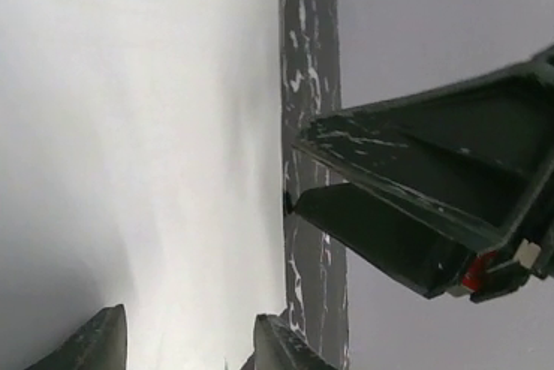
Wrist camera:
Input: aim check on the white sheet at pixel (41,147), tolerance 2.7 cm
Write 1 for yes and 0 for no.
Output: 0
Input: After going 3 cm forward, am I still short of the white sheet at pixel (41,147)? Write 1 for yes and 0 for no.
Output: 0
